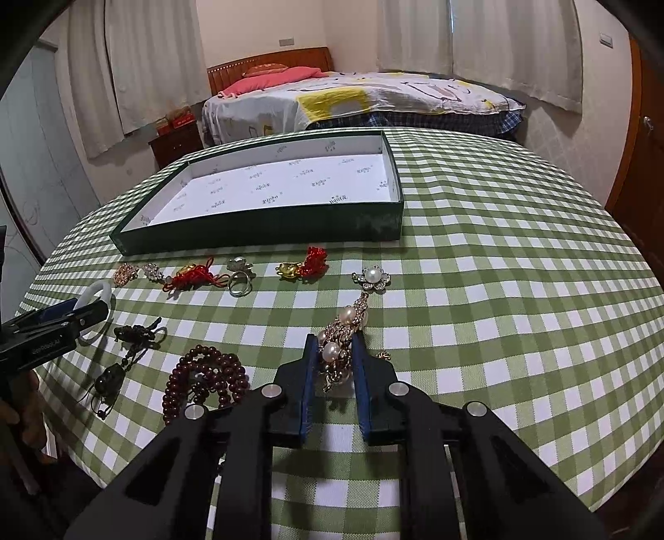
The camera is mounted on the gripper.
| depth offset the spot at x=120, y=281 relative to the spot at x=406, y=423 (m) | 0.14 |
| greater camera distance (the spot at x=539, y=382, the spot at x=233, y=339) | spot at x=233, y=339 |
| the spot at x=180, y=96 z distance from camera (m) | 1.54 |
